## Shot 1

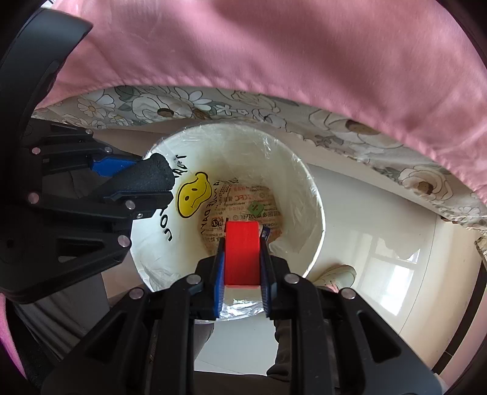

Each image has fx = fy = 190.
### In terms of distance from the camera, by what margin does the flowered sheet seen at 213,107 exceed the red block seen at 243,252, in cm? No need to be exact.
about 10 centimetres

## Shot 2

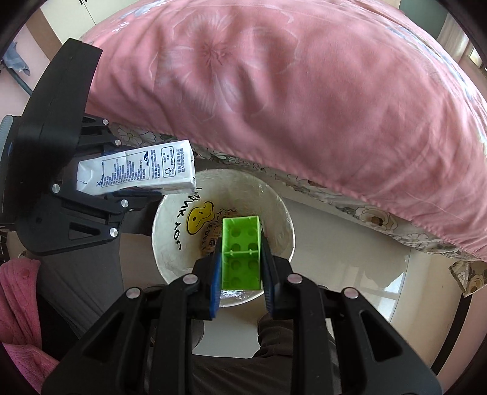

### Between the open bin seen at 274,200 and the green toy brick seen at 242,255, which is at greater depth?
the open bin

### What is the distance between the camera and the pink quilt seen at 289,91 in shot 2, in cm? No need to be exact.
about 13 centimetres

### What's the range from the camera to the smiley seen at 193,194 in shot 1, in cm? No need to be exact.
about 37 centimetres

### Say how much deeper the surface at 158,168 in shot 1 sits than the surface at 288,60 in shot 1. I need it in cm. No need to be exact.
about 5 centimetres

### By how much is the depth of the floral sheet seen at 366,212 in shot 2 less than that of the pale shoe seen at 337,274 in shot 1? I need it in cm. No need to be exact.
12 centimetres

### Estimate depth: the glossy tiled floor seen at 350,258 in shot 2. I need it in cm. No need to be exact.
about 53 centimetres

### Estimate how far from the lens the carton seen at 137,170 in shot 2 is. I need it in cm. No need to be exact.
about 14 centimetres

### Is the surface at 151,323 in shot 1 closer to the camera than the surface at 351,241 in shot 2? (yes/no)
yes

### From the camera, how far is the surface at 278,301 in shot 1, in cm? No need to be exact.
about 7 centimetres

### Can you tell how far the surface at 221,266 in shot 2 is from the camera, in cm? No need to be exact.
about 10 centimetres

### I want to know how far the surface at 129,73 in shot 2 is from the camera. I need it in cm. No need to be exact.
about 15 centimetres

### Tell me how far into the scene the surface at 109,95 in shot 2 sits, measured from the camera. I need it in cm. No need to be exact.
about 18 centimetres

